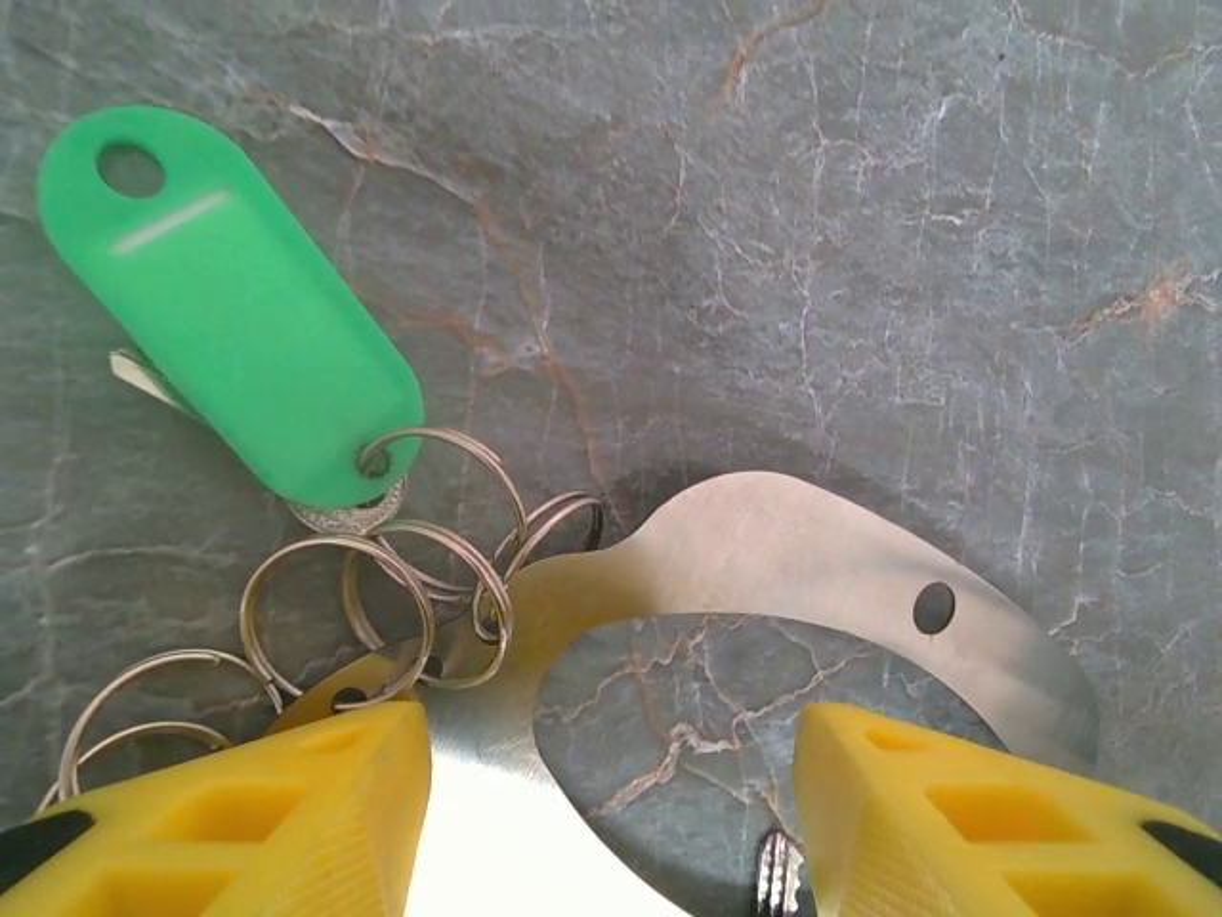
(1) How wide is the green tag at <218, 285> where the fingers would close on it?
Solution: Edge to edge, the green tag at <218, 285> spans 0.021 m.
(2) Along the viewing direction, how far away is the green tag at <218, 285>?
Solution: Seen from the camera, the green tag at <218, 285> lies at a depth of 0.078 m.
